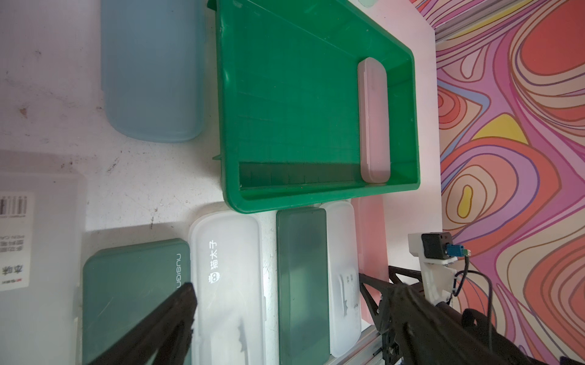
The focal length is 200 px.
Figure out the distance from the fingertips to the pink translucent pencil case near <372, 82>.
15.0 in
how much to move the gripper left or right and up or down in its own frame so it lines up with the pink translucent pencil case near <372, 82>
right: 5.7 in, then up: 2.6 in
